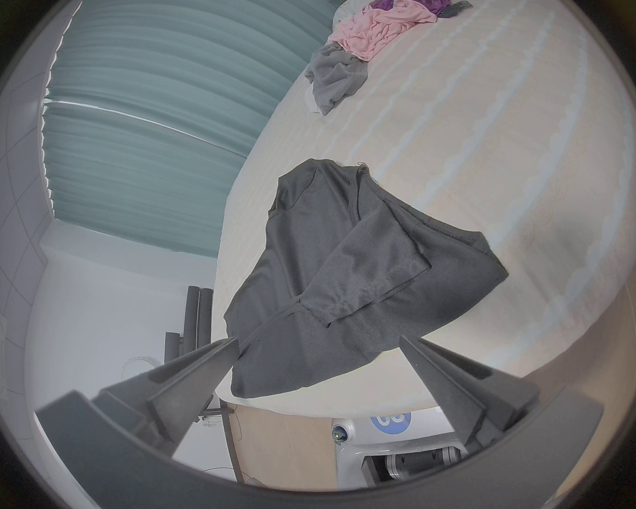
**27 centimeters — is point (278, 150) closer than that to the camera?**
no

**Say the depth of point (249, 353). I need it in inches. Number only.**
14.7

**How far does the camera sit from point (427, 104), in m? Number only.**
0.165

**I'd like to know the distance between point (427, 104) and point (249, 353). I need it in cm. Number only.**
57.3

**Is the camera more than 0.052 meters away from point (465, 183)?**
yes

